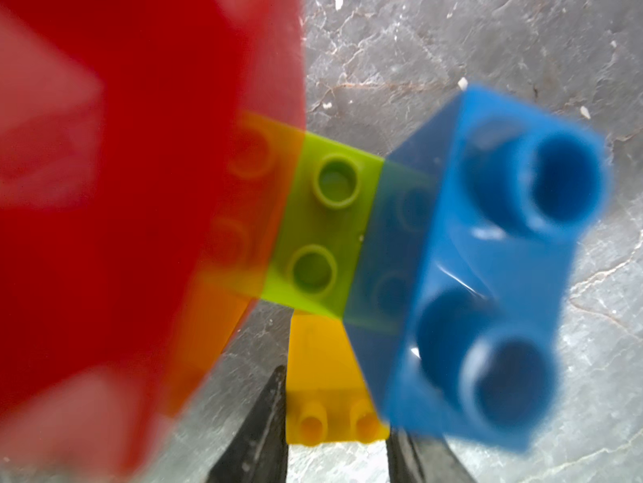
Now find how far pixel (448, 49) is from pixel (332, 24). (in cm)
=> 4.9
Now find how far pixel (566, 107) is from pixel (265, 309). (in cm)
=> 15.2
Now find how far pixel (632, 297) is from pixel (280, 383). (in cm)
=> 15.7
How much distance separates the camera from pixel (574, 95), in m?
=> 0.110
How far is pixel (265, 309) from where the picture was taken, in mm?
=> 108
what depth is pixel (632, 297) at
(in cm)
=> 11.5
